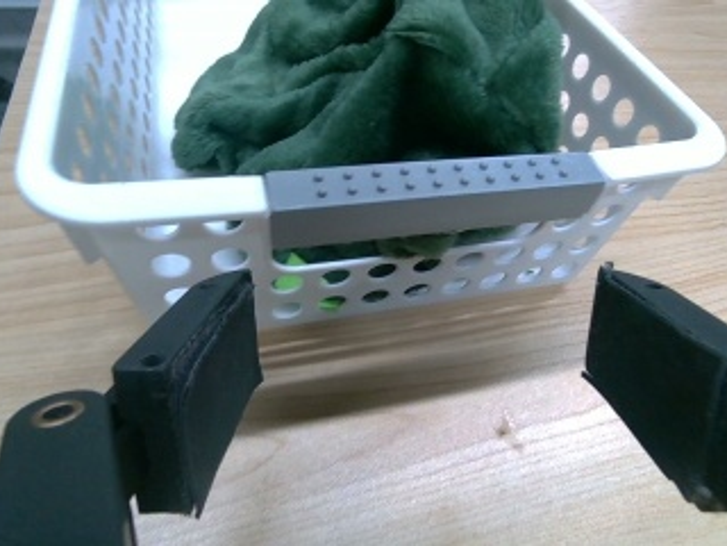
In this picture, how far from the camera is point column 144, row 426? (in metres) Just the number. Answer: 0.067
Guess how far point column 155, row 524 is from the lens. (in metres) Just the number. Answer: 0.129
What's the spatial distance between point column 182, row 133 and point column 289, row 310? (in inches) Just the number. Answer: 3.2
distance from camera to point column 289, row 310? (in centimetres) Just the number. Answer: 15.7
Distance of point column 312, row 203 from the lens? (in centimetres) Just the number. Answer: 10.1
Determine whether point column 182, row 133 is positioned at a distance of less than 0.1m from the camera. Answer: Nope
